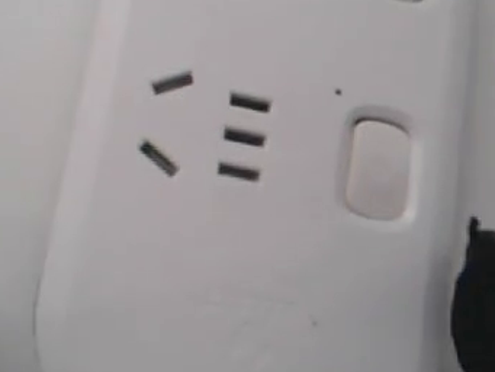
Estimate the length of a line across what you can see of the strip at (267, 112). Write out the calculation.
Physical size ≈ 7.2 cm
Endpoints: (84, 81), (460, 145)
Size in pixels = √((460 − 84)² + (145 − 81)²) = 381 px
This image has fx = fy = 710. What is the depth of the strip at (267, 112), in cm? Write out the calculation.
Depth = focal length × physical size / size in pixels = 710 × 7.2 / 381 = 13.4 cm
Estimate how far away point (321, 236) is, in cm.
12.6
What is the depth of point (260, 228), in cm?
12.5
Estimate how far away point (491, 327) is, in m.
0.112
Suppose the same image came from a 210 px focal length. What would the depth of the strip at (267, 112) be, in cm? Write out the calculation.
Depth = focal length × physical size / size in pixels = 210 × 7.2 / 381 = 4.0 cm
